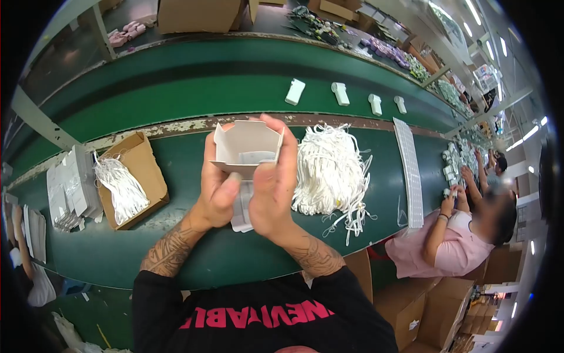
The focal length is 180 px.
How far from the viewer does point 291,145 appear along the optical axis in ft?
0.632

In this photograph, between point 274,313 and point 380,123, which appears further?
point 380,123

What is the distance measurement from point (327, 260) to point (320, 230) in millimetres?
154

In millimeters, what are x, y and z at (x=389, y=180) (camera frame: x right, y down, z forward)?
(414, -2, 575)

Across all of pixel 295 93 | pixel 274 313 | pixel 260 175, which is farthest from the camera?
pixel 295 93

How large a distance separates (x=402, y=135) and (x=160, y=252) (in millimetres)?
906

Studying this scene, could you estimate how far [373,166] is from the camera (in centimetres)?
55.9

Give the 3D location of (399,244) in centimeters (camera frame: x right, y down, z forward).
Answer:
(68.9, 35.7, 80.6)

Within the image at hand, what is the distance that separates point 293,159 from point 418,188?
2.334ft

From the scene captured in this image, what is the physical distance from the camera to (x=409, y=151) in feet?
2.058

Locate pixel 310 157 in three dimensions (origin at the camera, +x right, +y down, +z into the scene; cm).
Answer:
(7.9, -5.4, 41.8)

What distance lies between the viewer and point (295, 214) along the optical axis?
0.454 meters

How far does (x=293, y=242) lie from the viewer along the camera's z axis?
248 mm

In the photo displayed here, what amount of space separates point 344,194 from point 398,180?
0.339 m

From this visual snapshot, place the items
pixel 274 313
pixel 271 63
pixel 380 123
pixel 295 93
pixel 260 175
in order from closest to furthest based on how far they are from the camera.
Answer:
pixel 260 175, pixel 274 313, pixel 295 93, pixel 380 123, pixel 271 63

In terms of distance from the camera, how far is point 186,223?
0.248m

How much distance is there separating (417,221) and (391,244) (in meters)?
0.373

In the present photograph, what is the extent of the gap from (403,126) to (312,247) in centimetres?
74.5

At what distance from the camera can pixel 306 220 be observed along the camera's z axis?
459mm

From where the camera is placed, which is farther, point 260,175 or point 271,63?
point 271,63

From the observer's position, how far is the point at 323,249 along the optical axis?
0.310 m

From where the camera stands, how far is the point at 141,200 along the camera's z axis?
1.129 feet

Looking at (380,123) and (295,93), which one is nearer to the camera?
(295,93)
